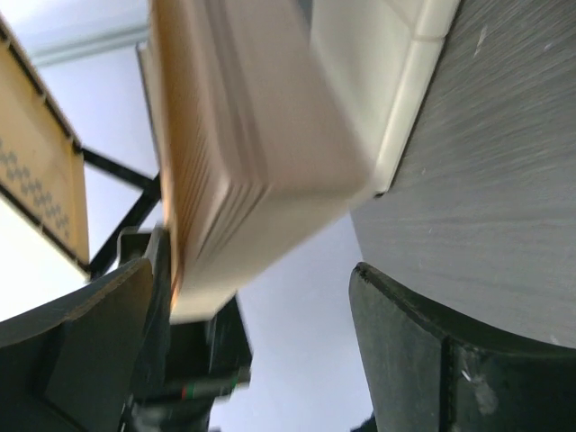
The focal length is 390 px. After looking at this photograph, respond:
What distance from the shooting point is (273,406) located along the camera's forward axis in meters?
0.781

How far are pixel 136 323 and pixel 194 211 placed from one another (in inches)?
1.92

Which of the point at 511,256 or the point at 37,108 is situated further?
the point at 37,108

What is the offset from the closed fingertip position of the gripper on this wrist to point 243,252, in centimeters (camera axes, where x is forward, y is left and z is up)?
(-3.4, -0.2, 0.9)

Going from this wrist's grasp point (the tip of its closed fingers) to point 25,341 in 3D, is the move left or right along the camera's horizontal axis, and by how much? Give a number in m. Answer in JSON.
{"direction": "left", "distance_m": 0.032}

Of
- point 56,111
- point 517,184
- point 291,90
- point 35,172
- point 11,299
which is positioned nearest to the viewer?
point 291,90

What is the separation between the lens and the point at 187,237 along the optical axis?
0.118 meters

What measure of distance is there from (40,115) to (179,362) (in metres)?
0.452

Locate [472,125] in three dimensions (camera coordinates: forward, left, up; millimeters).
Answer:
(355, -161, 79)

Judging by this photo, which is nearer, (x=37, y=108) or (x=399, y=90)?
(x=399, y=90)

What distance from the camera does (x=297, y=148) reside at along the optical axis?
0.306ft

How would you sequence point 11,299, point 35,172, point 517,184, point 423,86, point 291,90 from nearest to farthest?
point 291,90, point 517,184, point 423,86, point 35,172, point 11,299

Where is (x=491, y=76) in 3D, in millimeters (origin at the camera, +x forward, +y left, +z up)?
(316, -158, 109)

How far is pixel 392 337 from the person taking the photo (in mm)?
105

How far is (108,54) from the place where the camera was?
77.1 cm

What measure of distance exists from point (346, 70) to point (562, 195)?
30.5 cm

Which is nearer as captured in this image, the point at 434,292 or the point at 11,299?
the point at 434,292

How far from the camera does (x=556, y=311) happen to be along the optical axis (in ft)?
1.054

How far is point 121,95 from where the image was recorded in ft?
2.522

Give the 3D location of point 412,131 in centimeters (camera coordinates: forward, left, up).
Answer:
(45.1, -13.9, 9.5)

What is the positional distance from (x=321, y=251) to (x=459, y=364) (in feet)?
2.428

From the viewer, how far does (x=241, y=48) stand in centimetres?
10.6

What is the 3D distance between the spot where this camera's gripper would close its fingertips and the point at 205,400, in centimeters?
9.9

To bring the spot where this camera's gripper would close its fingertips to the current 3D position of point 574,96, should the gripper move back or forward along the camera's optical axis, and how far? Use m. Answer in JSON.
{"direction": "forward", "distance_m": 0.110}

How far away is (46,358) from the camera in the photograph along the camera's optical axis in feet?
0.233

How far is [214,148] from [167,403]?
15.9 centimetres

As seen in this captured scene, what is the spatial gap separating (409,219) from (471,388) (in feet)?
1.530
